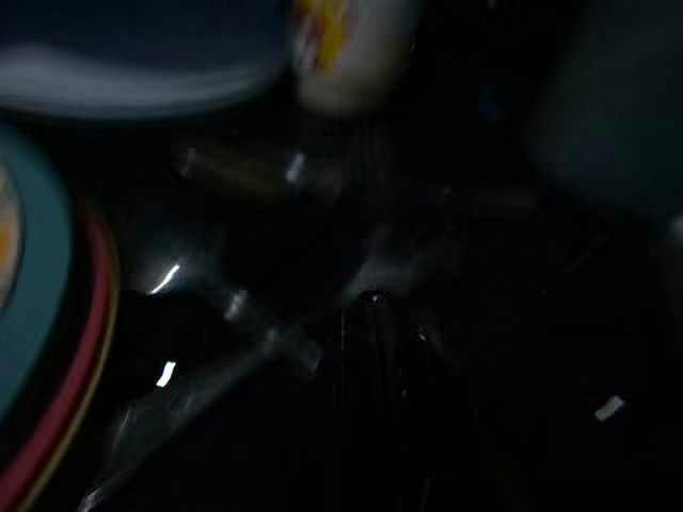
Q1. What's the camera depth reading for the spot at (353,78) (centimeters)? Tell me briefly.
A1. Estimated at 25.0 centimeters.

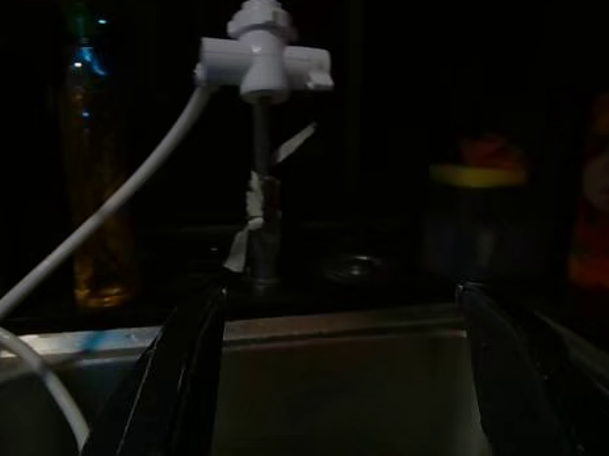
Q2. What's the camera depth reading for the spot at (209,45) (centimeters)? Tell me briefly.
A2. Estimated at 31.3 centimeters.

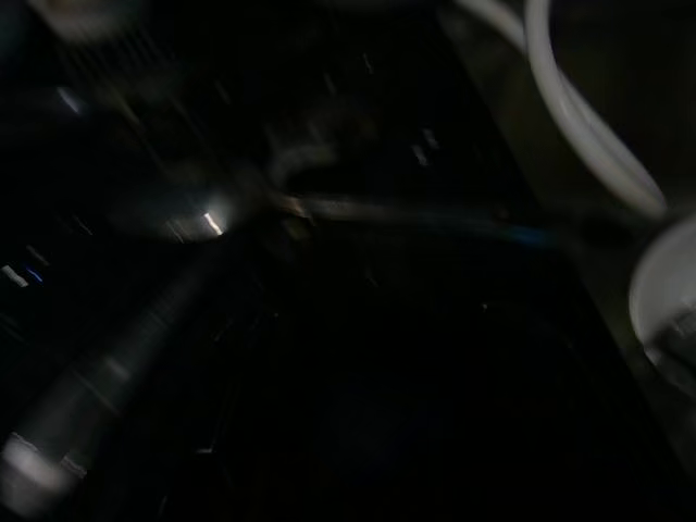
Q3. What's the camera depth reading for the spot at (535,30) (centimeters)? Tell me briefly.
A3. Estimated at 20.2 centimeters.

